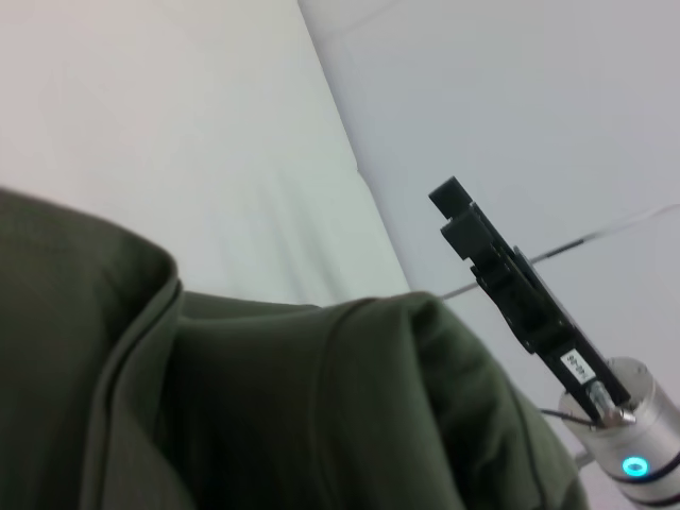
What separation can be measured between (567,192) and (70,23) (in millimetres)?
534

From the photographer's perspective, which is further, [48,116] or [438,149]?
[438,149]

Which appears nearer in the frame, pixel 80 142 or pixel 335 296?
pixel 80 142

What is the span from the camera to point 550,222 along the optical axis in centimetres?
68.1

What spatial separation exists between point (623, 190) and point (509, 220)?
0.114m

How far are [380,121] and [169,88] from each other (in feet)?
1.447

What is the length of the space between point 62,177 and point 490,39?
1.984 ft

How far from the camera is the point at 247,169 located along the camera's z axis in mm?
414

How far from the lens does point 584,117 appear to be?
68.3 cm

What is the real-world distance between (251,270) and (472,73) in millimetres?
478

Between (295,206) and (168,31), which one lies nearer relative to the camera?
(168,31)

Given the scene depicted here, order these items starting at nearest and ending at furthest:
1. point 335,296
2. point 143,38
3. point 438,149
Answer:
point 143,38, point 335,296, point 438,149

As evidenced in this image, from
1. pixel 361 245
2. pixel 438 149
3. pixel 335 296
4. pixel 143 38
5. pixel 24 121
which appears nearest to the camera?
pixel 24 121

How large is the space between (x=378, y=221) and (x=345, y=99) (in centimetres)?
16.4

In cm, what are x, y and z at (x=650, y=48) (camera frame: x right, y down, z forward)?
(32.5, -21.5, 66.8)

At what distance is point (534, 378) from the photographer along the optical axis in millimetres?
670

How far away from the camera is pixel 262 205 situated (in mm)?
413

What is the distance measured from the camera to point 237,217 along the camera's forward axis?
14.50 inches

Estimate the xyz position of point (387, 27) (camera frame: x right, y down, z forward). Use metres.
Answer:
(0.065, -0.276, 0.776)

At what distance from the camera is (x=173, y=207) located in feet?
0.994

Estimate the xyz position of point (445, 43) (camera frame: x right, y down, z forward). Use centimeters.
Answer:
(13.0, -24.8, 74.8)

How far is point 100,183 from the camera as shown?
0.257 metres

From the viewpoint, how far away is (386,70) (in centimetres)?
77.0
